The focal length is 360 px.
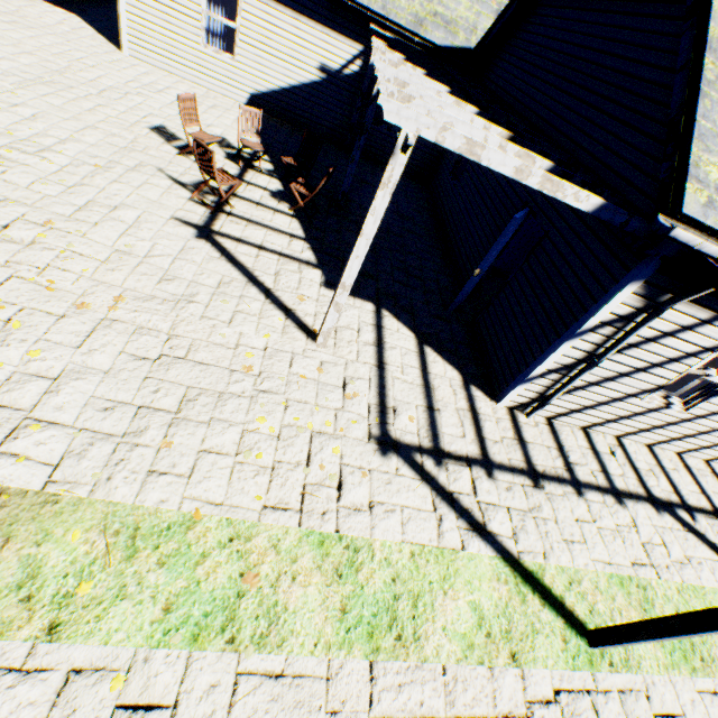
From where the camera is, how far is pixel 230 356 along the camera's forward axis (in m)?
4.74

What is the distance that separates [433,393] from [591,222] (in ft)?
10.9

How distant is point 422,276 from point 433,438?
431cm

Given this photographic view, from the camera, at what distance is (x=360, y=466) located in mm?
4359

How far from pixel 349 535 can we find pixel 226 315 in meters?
3.39

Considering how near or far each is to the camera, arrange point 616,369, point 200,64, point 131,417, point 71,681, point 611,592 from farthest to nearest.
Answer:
point 200,64, point 616,369, point 611,592, point 131,417, point 71,681

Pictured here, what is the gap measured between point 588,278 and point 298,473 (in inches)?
181

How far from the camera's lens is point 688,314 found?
183 inches

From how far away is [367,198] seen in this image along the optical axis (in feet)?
32.9

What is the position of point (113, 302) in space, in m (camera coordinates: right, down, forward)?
(-3.16, -0.73, 4.63)

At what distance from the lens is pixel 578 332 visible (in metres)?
4.87

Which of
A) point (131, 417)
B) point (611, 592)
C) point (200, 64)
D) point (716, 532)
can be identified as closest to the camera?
point (131, 417)

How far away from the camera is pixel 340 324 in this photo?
5.98m

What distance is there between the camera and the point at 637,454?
21.6 feet

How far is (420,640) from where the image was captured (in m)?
3.38

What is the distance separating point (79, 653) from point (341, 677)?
1972 mm

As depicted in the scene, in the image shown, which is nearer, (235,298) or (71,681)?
(71,681)

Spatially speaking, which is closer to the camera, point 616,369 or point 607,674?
point 607,674

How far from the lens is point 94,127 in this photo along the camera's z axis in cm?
730

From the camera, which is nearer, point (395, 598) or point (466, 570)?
point (395, 598)

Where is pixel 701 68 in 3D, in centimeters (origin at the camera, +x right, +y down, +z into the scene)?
(346, -293, 362)

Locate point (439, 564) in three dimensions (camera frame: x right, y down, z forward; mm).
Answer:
(874, 2243, 3912)

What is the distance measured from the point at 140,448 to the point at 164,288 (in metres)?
2.49
